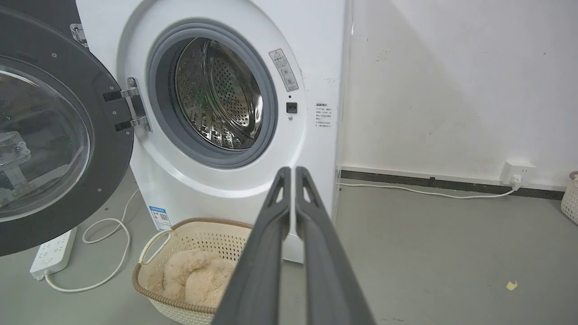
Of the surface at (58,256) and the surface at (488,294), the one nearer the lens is the surface at (488,294).
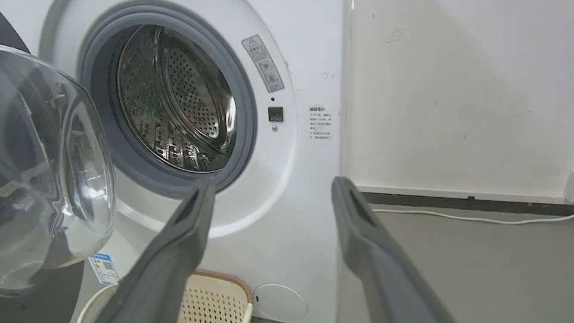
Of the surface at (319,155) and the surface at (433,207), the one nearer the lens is the surface at (319,155).
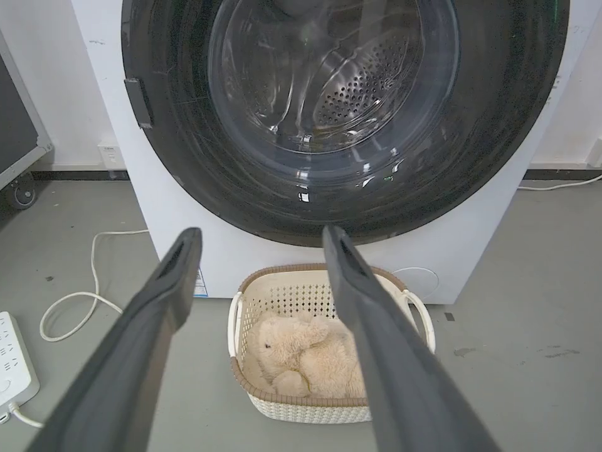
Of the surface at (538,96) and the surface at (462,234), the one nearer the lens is the surface at (538,96).
